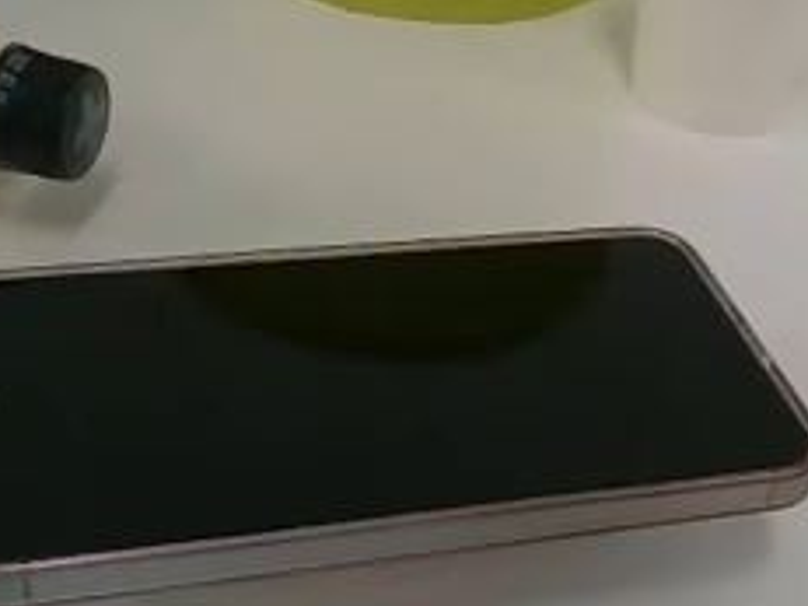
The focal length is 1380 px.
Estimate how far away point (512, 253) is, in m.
0.303
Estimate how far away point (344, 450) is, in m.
0.246
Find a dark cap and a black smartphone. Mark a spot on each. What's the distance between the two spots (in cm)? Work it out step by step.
Dark cap: pixel (29, 113), depth ~ 33.1 cm
Black smartphone: pixel (71, 432), depth ~ 24.2 cm
Gap in the image plane ~ 7.1 cm
Depth gap = 33.1 - 24.2 = 8.9 cm
Straight-line distance = sqrt(gap in the image plane**2 + depth gap**2) = sqrt(7.1**2 + 8.9**2) = 11.4 cm
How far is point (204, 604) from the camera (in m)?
0.264
